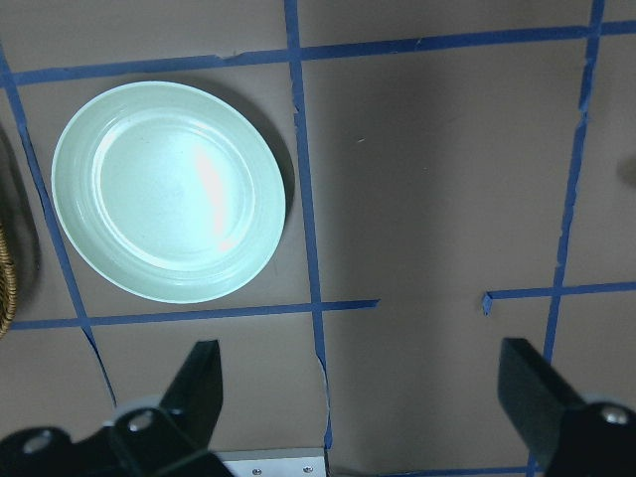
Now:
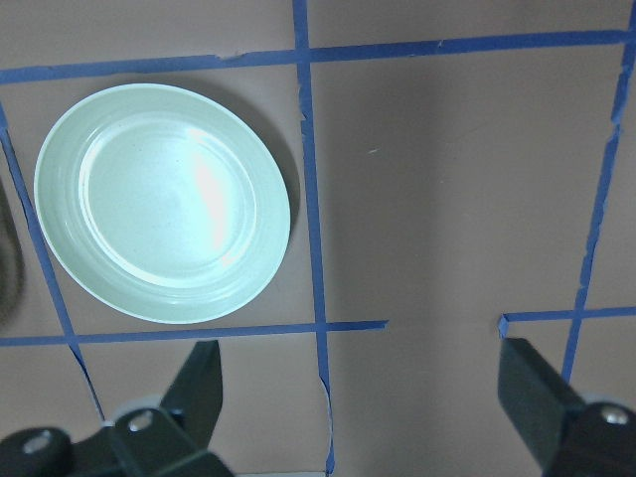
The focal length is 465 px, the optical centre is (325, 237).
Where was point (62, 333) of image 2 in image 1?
[75, 316]
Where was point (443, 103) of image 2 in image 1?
[424, 96]
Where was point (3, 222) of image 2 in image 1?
[22, 211]
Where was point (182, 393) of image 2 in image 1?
on the gripper
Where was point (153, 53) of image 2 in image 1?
[159, 53]
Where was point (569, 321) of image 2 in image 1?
[549, 298]
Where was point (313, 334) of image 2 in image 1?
[310, 313]
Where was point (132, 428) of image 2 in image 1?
on the gripper
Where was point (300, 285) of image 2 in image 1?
[296, 267]
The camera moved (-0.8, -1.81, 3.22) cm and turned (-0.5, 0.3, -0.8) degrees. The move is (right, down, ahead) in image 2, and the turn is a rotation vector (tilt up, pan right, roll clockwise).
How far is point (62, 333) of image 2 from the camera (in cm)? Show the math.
Match in image 1: (75, 316)
Lens distortion: small
With the camera's turn undone = (75, 316) rotated by (0.5, -0.3, 0.8) degrees = (71, 309)
Disparity in y = 309 - 333 = -24 px
Pixels from centre = 309 - 237 = 72 px
Depth = (focal length * move down - pixels from centre * move ahead) / disparity = (465 * (-1.81) - 72 * 3.22) / (-24) = (-841.65 - 231.84) / (-24) = -1073.49 / (-24) = 44.7 cm
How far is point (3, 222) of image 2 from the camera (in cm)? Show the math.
Match in image 1: (22, 211)
Lens distortion: small
With the camera's turn undone = (22, 211) rotated by (0.5, -0.3, 0.8) degrees = (19, 203)
Disparity in y = 203 - 222 = -19 px
Pixels from centre = 203 - 237 = -34 px
Depth = (focal length * move down - pixels from centre * move ahead) / disparity = (465 * (-1.81) - (-34) * 3.22) / (-19) = (-841.65 - (-109.48)) / (-19) = -732.17 / (-19) = 38.5 cm
